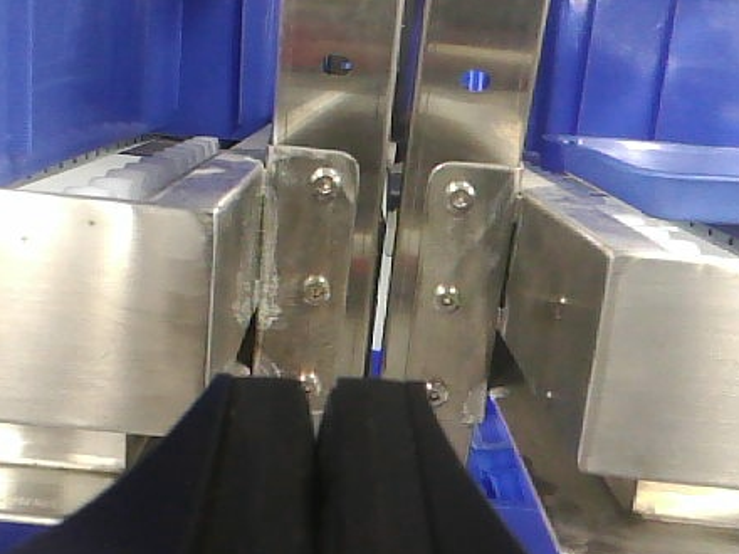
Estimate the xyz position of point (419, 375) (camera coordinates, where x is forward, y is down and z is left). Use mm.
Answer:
(377, 44, -22)

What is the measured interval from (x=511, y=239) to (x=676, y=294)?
118 mm

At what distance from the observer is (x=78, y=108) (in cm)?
43.1

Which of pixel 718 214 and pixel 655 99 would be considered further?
pixel 655 99

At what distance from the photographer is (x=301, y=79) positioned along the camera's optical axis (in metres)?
0.332

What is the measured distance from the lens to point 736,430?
0.833 feet

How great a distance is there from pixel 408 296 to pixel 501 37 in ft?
0.373

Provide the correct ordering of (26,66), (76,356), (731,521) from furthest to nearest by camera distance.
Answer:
(26,66) → (731,521) → (76,356)

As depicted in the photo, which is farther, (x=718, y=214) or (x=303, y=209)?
(x=718, y=214)

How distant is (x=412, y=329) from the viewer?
0.371 metres

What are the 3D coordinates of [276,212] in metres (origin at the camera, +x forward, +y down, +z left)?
(0.345, -0.027, 0.039)

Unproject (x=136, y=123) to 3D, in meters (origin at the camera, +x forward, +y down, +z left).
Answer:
(0.554, -0.105, 0.158)

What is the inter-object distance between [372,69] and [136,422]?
172 mm

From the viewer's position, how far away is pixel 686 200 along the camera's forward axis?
0.459 metres

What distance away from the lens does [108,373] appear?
23.2 cm

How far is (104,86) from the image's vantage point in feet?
1.573

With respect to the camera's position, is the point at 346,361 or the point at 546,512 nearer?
the point at 546,512

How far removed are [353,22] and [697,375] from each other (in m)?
0.180

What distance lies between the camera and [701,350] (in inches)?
9.76

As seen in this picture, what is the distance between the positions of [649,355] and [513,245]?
0.116 meters

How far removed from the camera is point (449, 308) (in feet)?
1.208

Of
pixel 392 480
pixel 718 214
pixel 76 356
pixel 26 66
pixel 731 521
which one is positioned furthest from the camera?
pixel 718 214

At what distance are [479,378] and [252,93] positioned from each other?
401 millimetres
